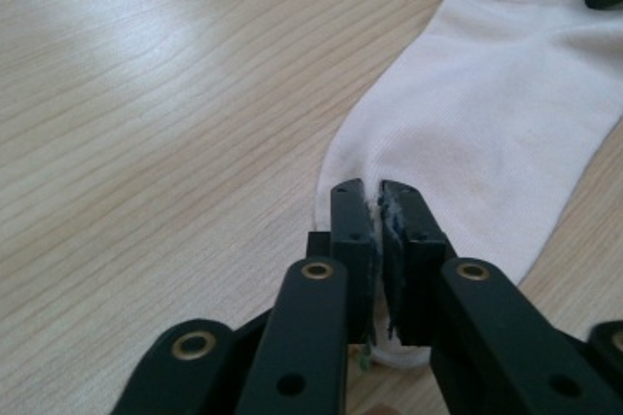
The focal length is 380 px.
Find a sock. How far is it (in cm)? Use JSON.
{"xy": [480, 123], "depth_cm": 12.2}
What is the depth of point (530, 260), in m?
0.105
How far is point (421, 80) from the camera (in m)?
0.135
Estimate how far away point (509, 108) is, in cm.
13.1
